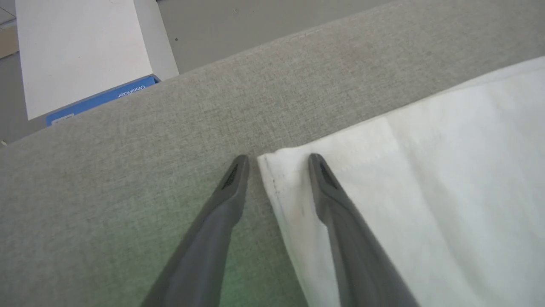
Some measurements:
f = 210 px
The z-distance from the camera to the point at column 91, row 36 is 33.8 cm.
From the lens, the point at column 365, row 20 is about 13.5 cm away.
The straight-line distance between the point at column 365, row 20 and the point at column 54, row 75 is 46.9 cm.
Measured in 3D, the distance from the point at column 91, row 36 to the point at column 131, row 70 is 9.9 cm.
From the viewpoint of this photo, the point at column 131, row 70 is 33.2 cm away.
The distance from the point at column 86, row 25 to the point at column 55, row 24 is 6.5 cm.
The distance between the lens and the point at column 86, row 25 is 34.1 cm.
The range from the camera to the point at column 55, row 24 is 34.4 cm.
